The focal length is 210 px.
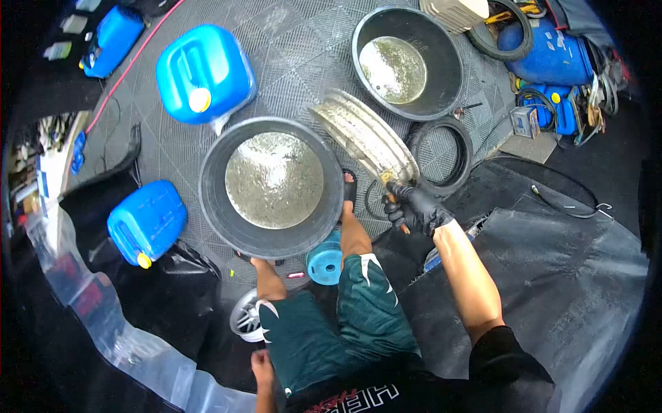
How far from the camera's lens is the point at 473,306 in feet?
0.88

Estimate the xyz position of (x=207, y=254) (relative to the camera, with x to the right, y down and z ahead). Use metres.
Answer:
(-0.740, 0.305, 1.075)

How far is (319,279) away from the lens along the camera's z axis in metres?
1.03

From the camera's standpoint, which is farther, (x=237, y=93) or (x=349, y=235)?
(x=349, y=235)

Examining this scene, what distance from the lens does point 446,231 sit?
1.072 ft

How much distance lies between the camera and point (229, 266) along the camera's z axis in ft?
3.67

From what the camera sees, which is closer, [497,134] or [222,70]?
[222,70]

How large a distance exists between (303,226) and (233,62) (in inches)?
31.17

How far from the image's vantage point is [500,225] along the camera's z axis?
2.235 ft

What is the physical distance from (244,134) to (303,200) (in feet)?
1.39

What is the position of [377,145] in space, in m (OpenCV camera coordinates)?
(0.101, -0.130, 0.457)

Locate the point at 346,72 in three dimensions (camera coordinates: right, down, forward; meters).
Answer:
(0.064, -0.604, 0.837)

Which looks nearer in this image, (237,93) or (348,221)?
(237,93)

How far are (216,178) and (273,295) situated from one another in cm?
58.2

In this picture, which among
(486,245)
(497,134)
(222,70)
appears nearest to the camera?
(222,70)

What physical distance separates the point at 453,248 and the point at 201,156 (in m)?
1.07

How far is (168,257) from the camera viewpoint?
934 millimetres

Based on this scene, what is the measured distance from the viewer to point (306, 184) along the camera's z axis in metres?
1.01

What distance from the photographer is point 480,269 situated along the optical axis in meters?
0.29

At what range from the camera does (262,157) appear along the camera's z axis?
929 millimetres

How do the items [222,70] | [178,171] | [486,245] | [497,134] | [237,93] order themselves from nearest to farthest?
[222,70] → [237,93] → [486,245] → [178,171] → [497,134]

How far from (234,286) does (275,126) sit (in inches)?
40.17

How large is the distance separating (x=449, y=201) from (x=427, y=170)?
23.0 centimetres
